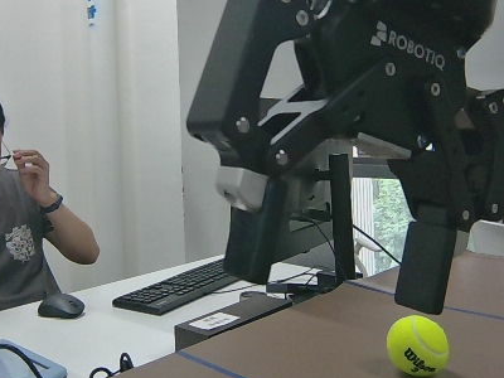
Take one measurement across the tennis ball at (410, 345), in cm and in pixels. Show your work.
Physical size ≈ 6.6 cm
Opposite edges: (387, 345), (447, 345)
Apparent size = 447 - 387 = 60 px
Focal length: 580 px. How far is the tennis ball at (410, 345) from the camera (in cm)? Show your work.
Depth = focal length × physical size / apparent size = 580 × 6.6 / 60 = 63.8 cm
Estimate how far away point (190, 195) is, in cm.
251.0
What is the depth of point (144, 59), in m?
2.604
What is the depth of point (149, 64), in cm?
258.7
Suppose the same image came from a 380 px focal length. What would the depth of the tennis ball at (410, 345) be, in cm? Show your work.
Depth = focal length × physical size / apparent size = 380 × 6.6 / 60 = 41.8 cm
